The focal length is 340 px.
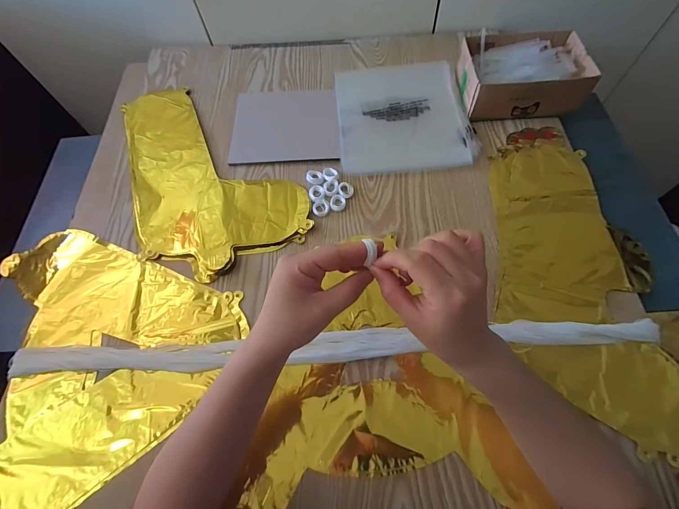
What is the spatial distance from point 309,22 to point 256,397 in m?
0.687

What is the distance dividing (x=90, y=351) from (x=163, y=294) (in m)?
0.111

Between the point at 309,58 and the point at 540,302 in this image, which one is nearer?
the point at 540,302

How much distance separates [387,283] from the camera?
0.261 m

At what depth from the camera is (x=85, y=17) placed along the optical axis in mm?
996

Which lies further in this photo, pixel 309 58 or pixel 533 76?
pixel 309 58

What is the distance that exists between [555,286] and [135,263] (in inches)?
22.79

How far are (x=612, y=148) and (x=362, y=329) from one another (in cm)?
51.2

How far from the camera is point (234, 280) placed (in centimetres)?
47.3

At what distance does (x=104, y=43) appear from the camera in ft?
3.521

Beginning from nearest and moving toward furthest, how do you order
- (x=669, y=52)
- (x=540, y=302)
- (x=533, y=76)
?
(x=540, y=302) → (x=533, y=76) → (x=669, y=52)

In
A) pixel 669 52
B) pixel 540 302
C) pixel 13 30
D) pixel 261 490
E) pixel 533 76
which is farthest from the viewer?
pixel 669 52

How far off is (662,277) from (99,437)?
770mm

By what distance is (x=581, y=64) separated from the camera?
0.536 meters

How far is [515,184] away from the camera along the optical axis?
512 millimetres

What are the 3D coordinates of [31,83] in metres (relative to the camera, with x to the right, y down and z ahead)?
(-0.741, -0.413, 0.801)

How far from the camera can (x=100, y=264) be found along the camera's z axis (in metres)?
0.489

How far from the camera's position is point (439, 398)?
0.404m

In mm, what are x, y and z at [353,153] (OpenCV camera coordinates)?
(22, -166, 551)

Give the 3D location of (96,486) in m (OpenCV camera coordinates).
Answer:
(-0.271, 0.258, 0.378)

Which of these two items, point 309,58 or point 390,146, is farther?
point 309,58

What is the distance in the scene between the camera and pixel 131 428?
1.296 ft

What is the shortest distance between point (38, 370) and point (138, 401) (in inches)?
5.73
